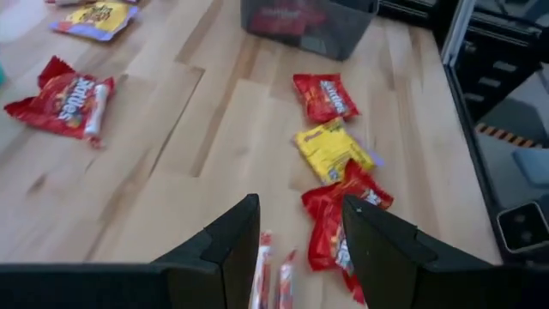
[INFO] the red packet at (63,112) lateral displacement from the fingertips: 22.2 centimeters left.
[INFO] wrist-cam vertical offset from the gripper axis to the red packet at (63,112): 0.4 centimeters up.
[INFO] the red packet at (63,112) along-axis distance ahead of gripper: 17.4 centimeters.
